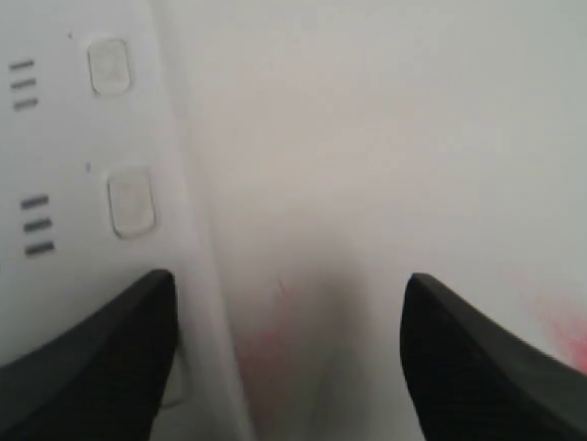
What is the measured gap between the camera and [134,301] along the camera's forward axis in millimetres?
98

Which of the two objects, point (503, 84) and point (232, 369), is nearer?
point (232, 369)

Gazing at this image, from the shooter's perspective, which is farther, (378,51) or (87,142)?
(378,51)

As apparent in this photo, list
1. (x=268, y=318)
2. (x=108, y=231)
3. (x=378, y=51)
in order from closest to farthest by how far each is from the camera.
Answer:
(x=108, y=231)
(x=268, y=318)
(x=378, y=51)

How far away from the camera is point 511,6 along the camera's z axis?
0.178 m

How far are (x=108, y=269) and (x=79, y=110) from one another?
0.152 ft

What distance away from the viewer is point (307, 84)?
0.561 feet

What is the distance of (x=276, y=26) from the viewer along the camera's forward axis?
0.175 metres

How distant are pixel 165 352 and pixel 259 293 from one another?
0.047 m

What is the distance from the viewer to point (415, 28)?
0.577 ft

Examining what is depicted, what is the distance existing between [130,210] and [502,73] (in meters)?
0.131

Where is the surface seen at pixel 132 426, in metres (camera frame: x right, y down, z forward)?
(-0.030, 0.038, 0.095)

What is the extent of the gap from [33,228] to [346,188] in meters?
0.092

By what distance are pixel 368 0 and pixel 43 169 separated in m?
0.123

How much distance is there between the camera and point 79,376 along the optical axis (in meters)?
0.071

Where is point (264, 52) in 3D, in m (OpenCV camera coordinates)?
(-0.010, -0.059, 0.173)

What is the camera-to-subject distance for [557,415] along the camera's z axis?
0.063 m

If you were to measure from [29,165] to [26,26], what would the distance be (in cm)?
4.4

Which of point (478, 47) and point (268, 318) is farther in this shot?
point (478, 47)

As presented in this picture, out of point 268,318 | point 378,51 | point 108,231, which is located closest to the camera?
point 108,231

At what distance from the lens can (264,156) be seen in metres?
0.165

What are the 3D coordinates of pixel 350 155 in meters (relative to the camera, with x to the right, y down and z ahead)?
(0.019, -0.022, 0.166)

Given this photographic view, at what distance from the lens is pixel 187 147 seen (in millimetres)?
157
